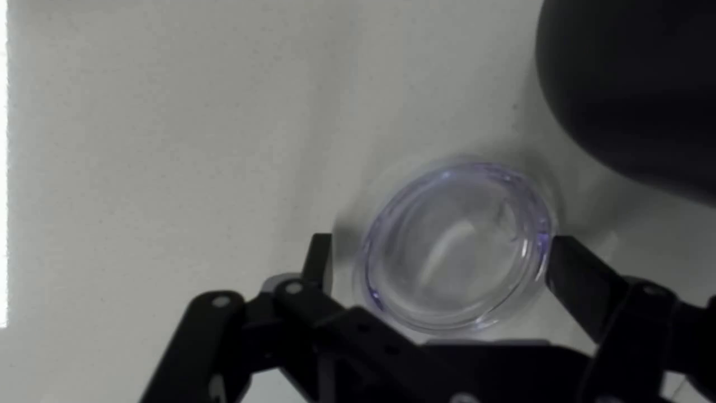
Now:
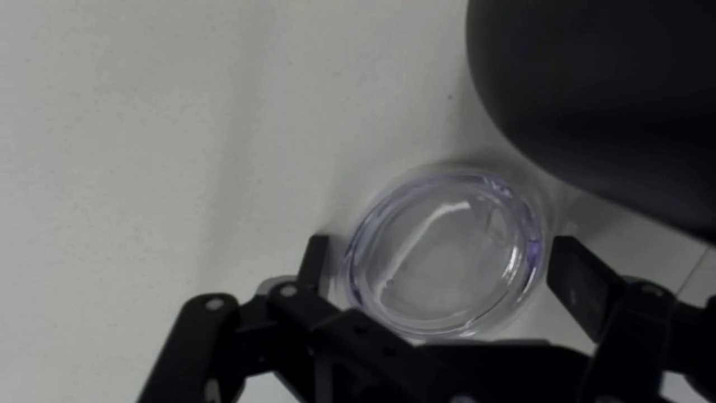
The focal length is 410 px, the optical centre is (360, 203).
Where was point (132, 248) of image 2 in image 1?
[224, 245]
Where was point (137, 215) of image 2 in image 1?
[231, 215]
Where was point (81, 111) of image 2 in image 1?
[191, 123]
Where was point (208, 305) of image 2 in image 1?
on the gripper
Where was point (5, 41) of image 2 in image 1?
[136, 65]
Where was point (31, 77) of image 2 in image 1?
[153, 95]
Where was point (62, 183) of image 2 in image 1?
[171, 186]
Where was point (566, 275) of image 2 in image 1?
on the gripper
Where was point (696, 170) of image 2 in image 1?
on the gripper
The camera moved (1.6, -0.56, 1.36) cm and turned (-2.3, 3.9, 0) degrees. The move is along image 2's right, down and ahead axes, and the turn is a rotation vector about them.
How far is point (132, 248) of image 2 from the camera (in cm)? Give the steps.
Match in image 1: (224, 245)
Lens distortion: small
Without the rotation = (224, 245) rotated by (2.3, -3.9, 0) degrees = (193, 229)
Parallax in x = 193 − 132 = 61 px
Pixels from centre = 193 − 360 = -167 px
Depth = (focal length × move right − pixels from centre × move ahead) / parallax = (410 × 1.6 − (-167) × 1.36) / 61 = (656 − (-227.12)) / 61 = 883.12 / 61 = 14.5 cm
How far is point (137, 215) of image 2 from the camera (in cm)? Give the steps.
Match in image 1: (231, 215)
Lens distortion: small
Without the rotation = (231, 215) rotated by (2.3, -3.9, 0) degrees = (200, 199)
Parallax in x = 200 − 137 = 63 px
Pixels from centre = 200 − 360 = -160 px
Depth = (focal length × move right − pixels from centre × move ahead) / parallax = (410 × 1.6 − (-160) × 1.36) / 63 = (656 − (-217.6)) / 63 = 873.6 / 63 = 13.9 cm
